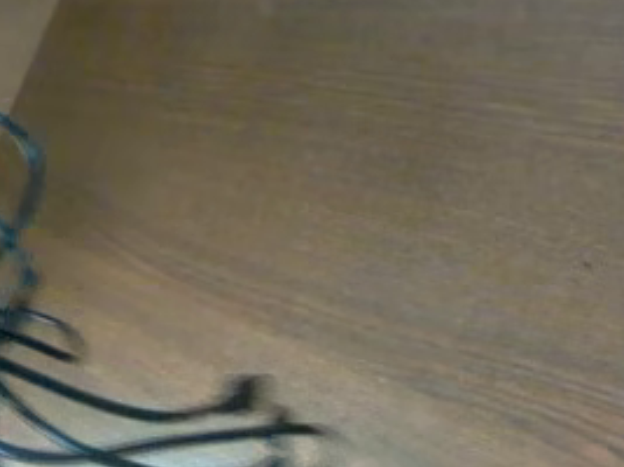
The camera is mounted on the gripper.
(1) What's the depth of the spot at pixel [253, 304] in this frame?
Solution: Roughly 58.5 cm
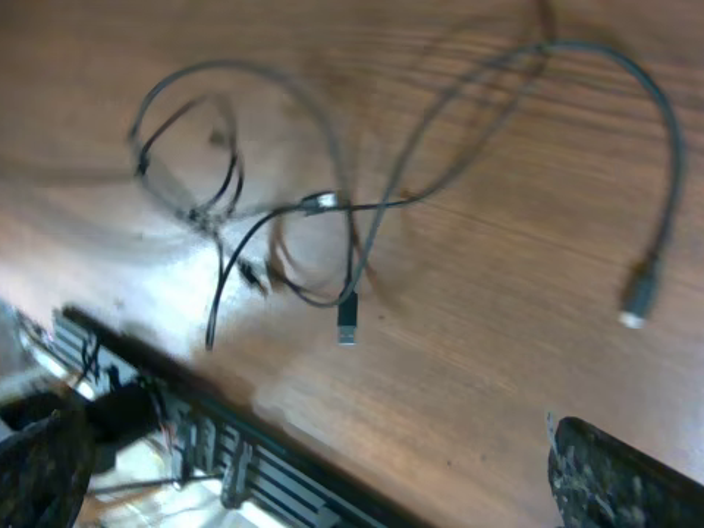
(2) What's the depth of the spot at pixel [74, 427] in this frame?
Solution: Roughly 8.5 cm
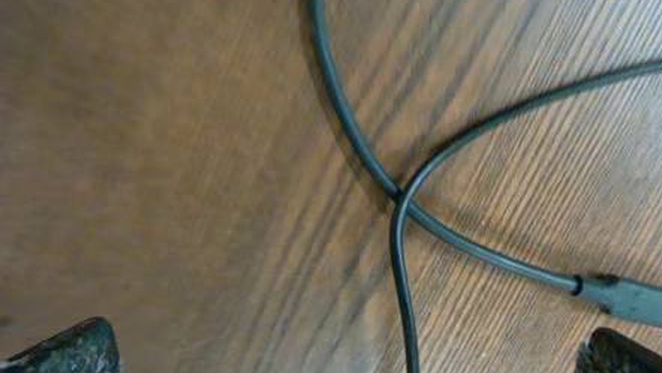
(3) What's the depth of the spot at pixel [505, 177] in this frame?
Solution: Roughly 14.0 cm
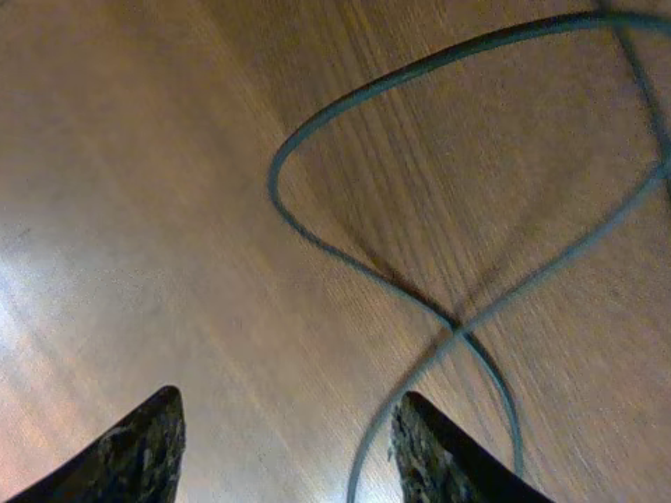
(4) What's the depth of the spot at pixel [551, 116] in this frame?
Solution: Roughly 22.2 cm
